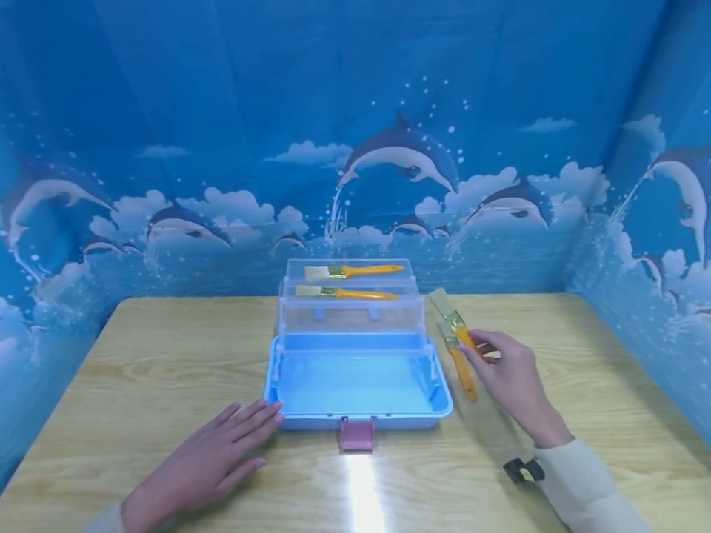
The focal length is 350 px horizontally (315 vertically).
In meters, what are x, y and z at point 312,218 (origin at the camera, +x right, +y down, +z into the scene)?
(-0.078, -0.097, 0.632)

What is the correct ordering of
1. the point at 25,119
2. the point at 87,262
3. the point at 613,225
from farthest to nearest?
the point at 613,225 > the point at 87,262 > the point at 25,119

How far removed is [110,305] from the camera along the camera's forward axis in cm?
68.3

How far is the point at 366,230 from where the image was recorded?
65.8 centimetres

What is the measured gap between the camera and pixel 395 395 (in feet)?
1.92

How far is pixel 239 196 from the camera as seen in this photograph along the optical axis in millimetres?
583

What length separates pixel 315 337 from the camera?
0.58 metres

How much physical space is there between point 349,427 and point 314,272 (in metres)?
0.29

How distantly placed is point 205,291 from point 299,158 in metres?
0.38

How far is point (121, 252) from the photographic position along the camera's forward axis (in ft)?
2.12

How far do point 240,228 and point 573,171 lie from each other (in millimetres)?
575

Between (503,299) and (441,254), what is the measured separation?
20.9cm

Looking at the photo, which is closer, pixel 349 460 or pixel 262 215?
pixel 349 460

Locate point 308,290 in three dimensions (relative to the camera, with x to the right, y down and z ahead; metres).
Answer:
(-0.083, 0.047, 0.605)

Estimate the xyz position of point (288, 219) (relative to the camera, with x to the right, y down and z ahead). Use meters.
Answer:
(-0.122, -0.096, 0.629)

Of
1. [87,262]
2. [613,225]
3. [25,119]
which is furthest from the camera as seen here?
[613,225]

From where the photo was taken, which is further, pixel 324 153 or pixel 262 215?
pixel 262 215

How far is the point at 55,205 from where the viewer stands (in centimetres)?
52.8

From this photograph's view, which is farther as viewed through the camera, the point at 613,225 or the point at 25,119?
the point at 613,225

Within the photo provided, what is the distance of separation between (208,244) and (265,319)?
199mm

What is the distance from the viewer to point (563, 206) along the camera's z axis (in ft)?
2.18

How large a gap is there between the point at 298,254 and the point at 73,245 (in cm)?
40.2

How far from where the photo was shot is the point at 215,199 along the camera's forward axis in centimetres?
58.3
